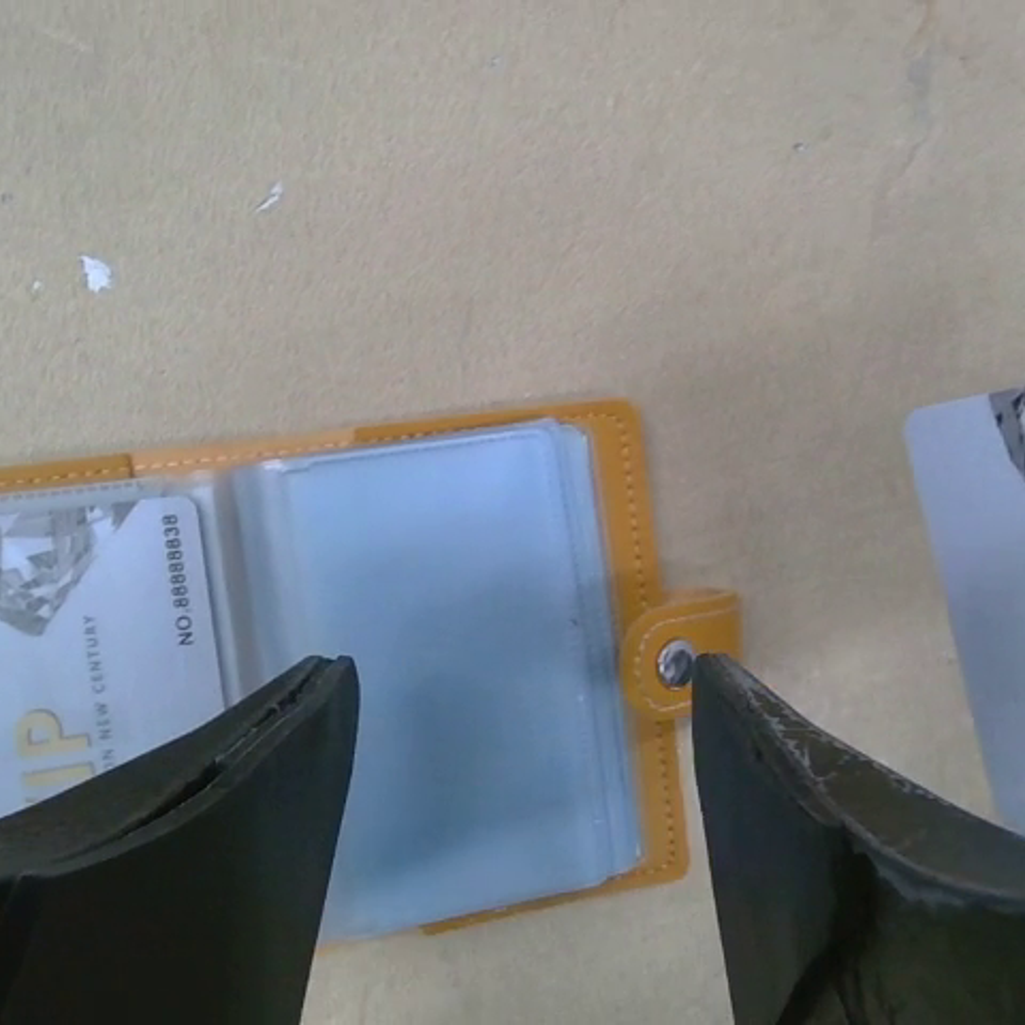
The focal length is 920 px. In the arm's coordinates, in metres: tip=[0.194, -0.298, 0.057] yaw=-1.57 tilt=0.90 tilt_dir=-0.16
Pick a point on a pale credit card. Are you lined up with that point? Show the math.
Pale credit card: at (48, 667)
Where the gripper would land if it went straight down: (492, 655)
Gap right in the picture ≈ -0.082 m
Gap up in the picture ≈ -0.001 m
Picture right, in the arm's axes = (cos(yaw), sin(yaw)) = (cos(-1.57), sin(-1.57)) = (0.001, -1.000)
Picture up, in the arm's axes = (-sin(yaw), cos(yaw)) = (1.000, 0.001)
Move = gap right · picture right + gap up · picture up = -0.082 · (0.001, -1.000) + (-0.001) · (1.000, 0.001) = (-0.001, 0.082) m
New position = tip + move = (0.194, -0.298) + (-0.001, 0.082) = (0.193, -0.216) m
Distance to move = √((-0.001)² + 0.082²) = 0.082 m
Lined up (within 0.02 m)? 0.082 ≥ 0.02, so no
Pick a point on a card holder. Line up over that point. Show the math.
Card holder: at (426, 545)
Where the gripper would land if it went straight down: (492, 655)
Gap right in the picture ≈ -0.013 m
Gap up in the picture ≈ 0.022 m
Picture right, in the arm's axes = (cos(yaw), sin(yaw)) = (cos(-1.57), sin(-1.57)) = (0.001, -1.000)
Picture up, in the arm's axes = (-sin(yaw), cos(yaw)) = (1.000, 0.001)
Move = gap right · picture right + gap up · picture up = -0.013 · (0.001, -1.000) + 0.022 · (1.000, 0.001) = (0.022, 0.013) m
New position = tip + move = (0.194, -0.298) + (0.022, 0.013) = (0.216, -0.285) m
Distance to move = √(0.022² + 0.013²) = 0.026 m
Lined up before moving (within 0.02 m)? 0.026 ≥ 0.02, so no
